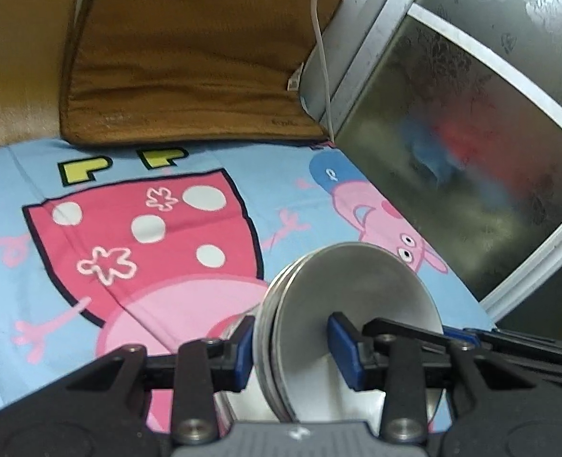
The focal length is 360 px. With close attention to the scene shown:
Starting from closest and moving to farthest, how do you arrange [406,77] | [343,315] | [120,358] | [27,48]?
[120,358], [343,315], [27,48], [406,77]

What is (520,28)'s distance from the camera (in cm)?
36.7

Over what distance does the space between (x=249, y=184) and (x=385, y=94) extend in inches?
13.76

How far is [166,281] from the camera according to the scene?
0.828 ft

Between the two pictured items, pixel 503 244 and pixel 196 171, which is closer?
pixel 196 171

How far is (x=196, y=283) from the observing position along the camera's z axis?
26.1 cm

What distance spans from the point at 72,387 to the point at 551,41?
0.592m

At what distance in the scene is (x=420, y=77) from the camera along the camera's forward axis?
20.20 inches

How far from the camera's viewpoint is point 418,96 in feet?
1.730

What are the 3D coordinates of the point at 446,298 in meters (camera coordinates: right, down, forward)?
(0.187, 0.079, 0.367)

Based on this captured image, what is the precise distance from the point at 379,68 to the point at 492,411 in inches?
24.14

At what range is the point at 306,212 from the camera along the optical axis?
0.374 m

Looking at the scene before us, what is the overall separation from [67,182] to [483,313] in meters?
0.484

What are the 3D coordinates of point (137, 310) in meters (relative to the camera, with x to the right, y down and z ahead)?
(-0.099, 0.055, 0.226)

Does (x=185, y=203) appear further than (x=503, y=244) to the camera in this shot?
No

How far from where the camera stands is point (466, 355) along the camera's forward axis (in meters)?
0.087

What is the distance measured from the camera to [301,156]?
0.454 metres

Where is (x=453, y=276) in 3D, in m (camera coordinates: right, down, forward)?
(0.213, 0.059, 0.402)

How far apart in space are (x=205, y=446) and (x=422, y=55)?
59.9cm

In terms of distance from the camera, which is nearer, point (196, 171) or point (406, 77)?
point (196, 171)

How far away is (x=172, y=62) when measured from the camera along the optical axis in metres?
0.405

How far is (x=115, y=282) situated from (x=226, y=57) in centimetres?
35.7

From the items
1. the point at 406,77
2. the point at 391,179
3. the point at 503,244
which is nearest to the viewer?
the point at 503,244
